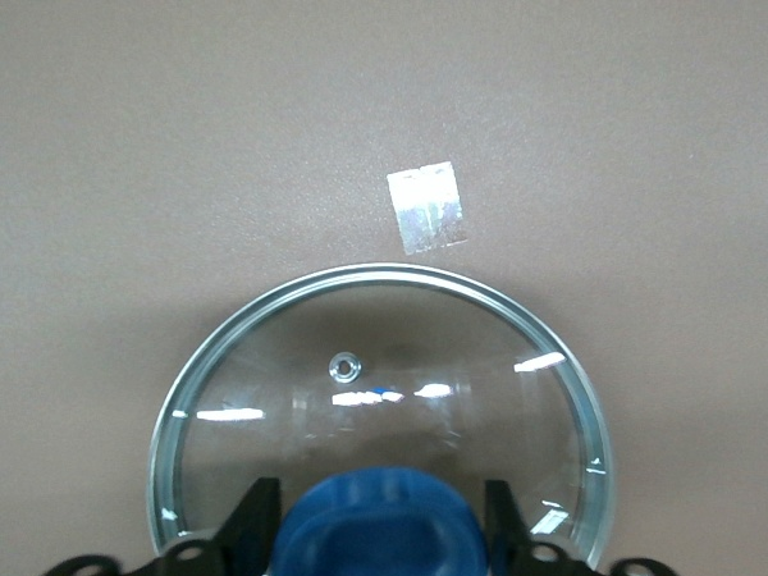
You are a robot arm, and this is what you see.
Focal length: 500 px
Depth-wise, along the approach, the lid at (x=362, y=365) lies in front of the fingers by 22 millimetres.
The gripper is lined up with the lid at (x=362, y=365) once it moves 8 millimetres left and 41 millimetres up.
